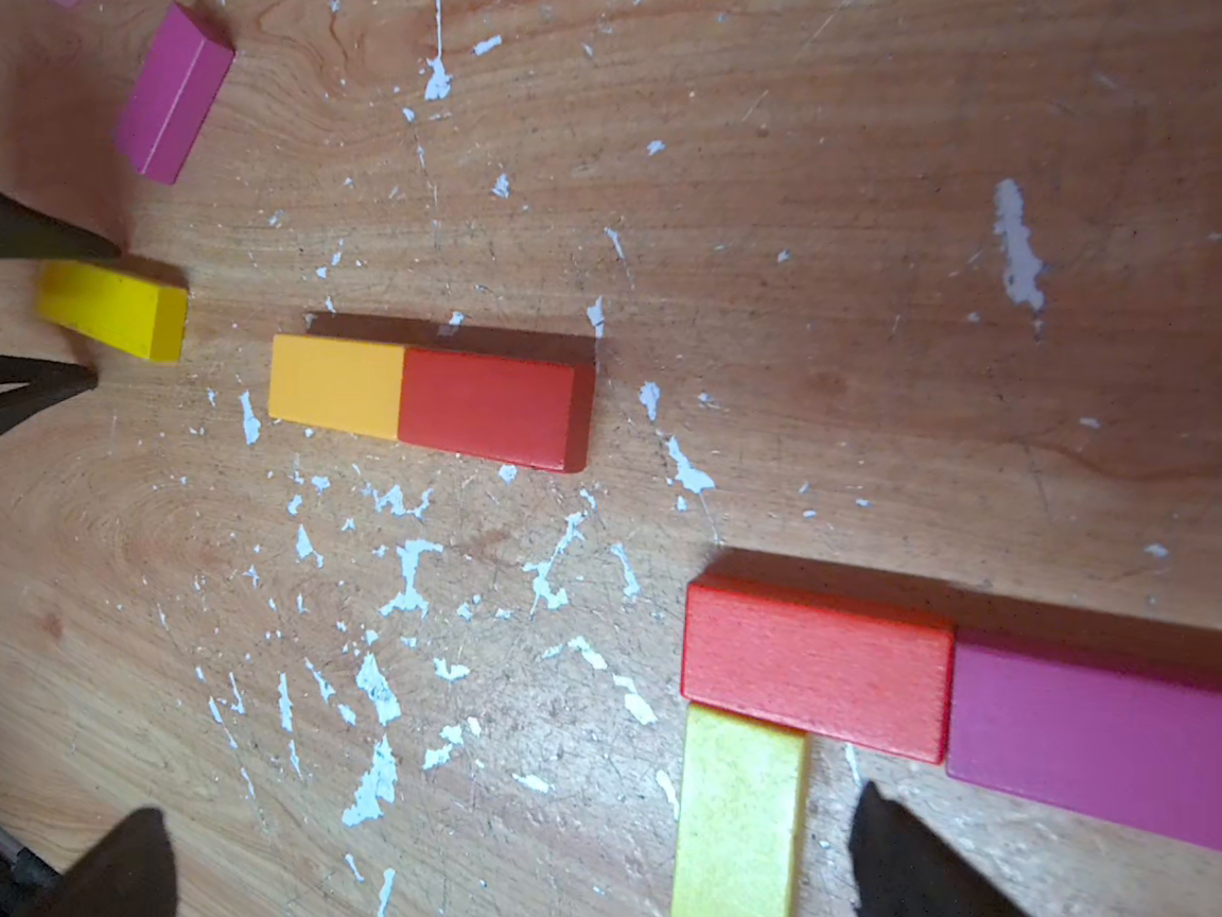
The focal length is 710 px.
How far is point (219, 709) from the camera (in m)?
0.301
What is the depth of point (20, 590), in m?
0.382
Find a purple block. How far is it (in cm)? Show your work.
Location: (1210, 763)
Opposite edges: (1136, 827), (1162, 676)
Apparent size = √((1162 - 1136)² + (827 - 676)²) = 153 px
Actual size ≈ 2.8 cm
Distance from the camera = focal length × actual size / apparent size = 710 × 2.8 / 153 = 13.0 cm
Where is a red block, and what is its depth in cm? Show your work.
Location: (815, 661)
Opposite edges: (803, 730), (834, 595)
Apparent size = √((834 - 803)² + (730 - 595)²) = 139 px
Actual size ≈ 3.1 cm
Distance from the camera = focal length × actual size / apparent size = 710 × 3.1 / 139 = 15.8 cm
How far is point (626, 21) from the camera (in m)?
0.207
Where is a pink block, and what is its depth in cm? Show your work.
Location: (186, 65)
Opposite edges: (136, 169), (204, 27)
Apparent size = √((204 - 136)² + (169 - 27)²) = 157 px
Actual size ≈ 6.1 cm
Distance from the camera = focal length × actual size / apparent size = 710 × 6.1 / 157 = 27.6 cm
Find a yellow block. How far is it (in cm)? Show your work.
Location: (744, 759)
Opposite edges: (674, 893), (792, 903)
Apparent size = √((792 - 674)² + (903 - 893)²) = 118 px
Actual size ≈ 2.9 cm
Distance from the camera = focal length × actual size / apparent size = 710 × 2.9 / 118 = 17.4 cm
